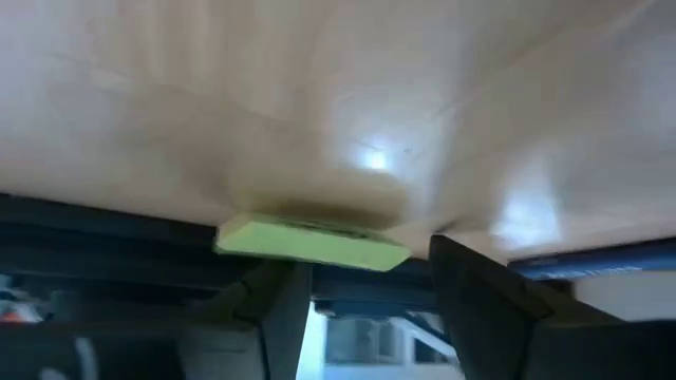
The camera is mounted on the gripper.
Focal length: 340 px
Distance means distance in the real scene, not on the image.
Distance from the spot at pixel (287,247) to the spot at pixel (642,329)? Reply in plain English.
Looks like 68 mm.

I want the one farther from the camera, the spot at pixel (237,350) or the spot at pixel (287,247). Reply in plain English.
Probably the spot at pixel (287,247).

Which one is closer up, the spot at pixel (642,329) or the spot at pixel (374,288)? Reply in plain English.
The nearer one is the spot at pixel (642,329).

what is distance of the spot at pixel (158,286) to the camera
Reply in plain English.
It's 106 mm away.

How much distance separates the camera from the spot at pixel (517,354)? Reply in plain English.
63 mm.

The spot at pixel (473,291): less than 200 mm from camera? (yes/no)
yes

